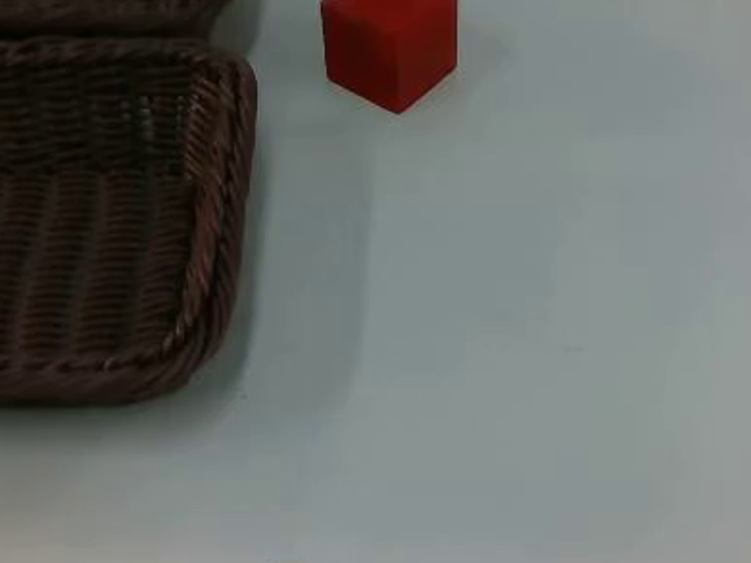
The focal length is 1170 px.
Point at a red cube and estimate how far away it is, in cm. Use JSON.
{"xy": [392, 22], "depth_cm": 56.3}
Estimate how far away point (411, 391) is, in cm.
48.1
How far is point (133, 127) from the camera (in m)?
0.544
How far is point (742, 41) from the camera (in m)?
0.622
